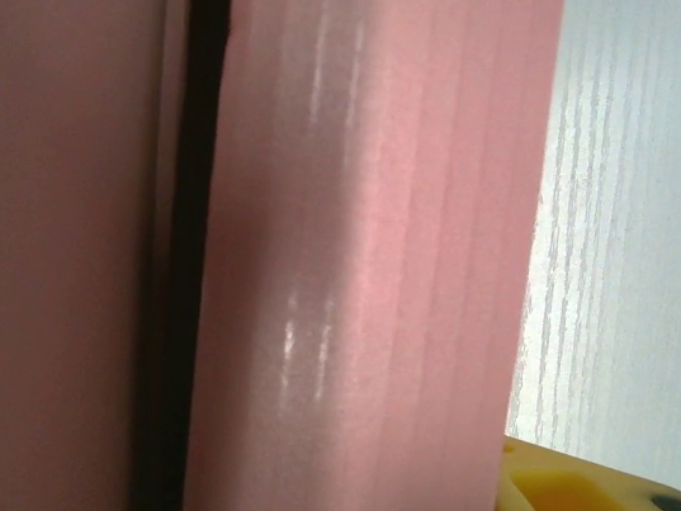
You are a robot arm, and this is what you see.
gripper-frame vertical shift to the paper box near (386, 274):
up by 0.05 metres
